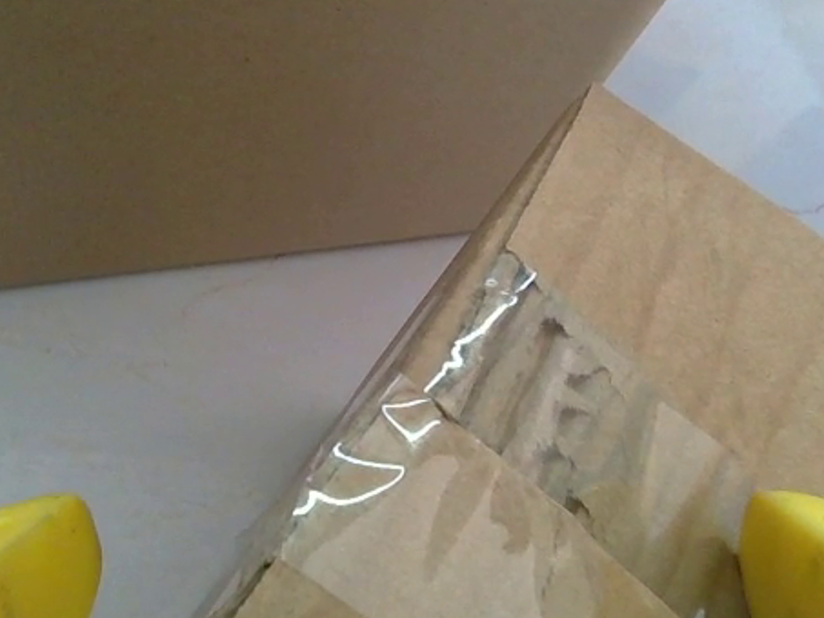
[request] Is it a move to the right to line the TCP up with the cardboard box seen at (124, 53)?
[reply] No
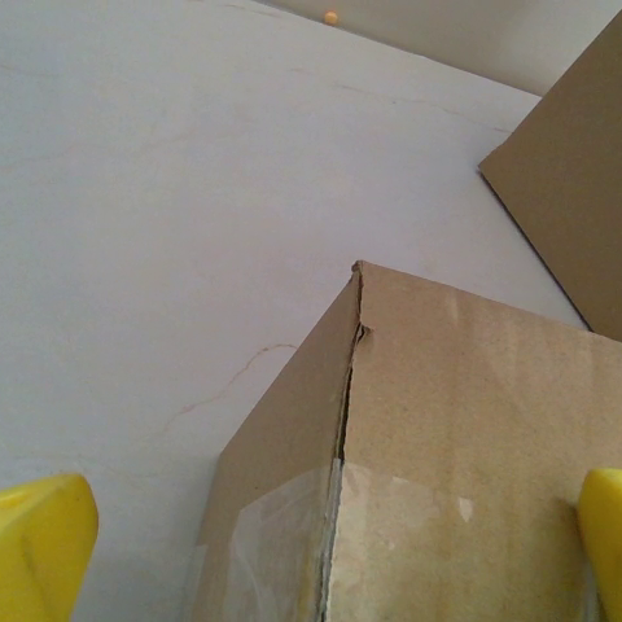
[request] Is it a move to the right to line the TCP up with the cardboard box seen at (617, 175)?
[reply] Yes
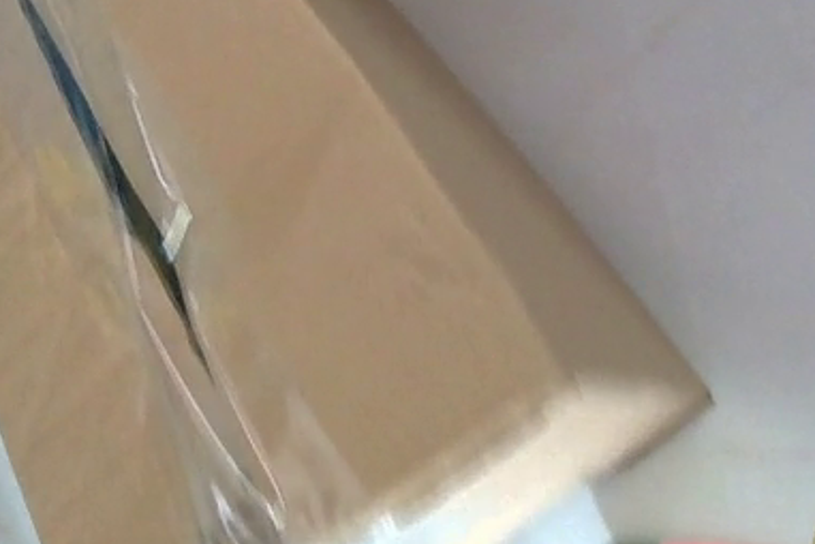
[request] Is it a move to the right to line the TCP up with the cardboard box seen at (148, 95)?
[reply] No
